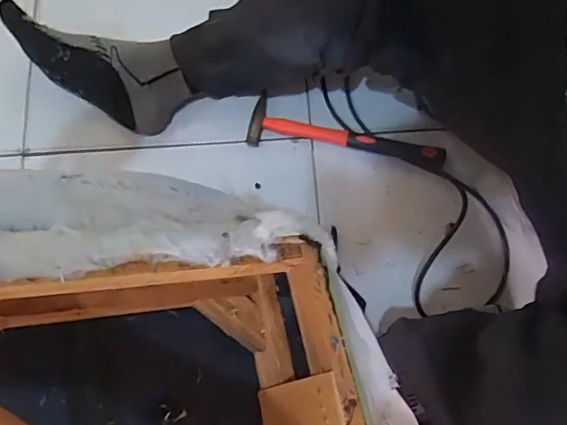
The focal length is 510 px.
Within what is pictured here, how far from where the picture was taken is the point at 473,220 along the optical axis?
0.68m

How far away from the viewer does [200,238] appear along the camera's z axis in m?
0.45

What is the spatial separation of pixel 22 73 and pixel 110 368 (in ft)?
1.90

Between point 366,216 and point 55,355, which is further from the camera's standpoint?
point 366,216

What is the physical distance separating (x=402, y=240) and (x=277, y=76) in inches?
10.59

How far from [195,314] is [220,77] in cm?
30.7

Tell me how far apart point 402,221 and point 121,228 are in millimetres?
389

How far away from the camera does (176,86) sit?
664mm

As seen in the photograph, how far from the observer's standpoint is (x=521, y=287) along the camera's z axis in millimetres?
640

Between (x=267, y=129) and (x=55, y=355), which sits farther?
(x=267, y=129)

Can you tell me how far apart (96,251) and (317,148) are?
386 millimetres

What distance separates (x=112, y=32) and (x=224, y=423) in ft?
1.90

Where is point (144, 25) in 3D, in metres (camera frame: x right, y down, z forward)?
(-0.215, -0.289, 0.789)

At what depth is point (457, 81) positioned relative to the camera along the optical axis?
0.57 metres

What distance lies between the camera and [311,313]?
1.629 ft

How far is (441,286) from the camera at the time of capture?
2.154 feet

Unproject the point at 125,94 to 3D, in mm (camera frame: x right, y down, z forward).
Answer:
(-204, -152, 659)

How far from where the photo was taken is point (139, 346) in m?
0.50

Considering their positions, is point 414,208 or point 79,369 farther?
point 414,208

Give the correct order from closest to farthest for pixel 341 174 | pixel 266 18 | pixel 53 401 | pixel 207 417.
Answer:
pixel 53 401 → pixel 207 417 → pixel 266 18 → pixel 341 174

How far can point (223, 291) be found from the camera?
0.55 meters

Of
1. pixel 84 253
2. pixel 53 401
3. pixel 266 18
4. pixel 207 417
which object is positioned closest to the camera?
pixel 84 253

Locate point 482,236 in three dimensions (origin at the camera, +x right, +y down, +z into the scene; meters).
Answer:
(0.264, 0.032, 0.675)
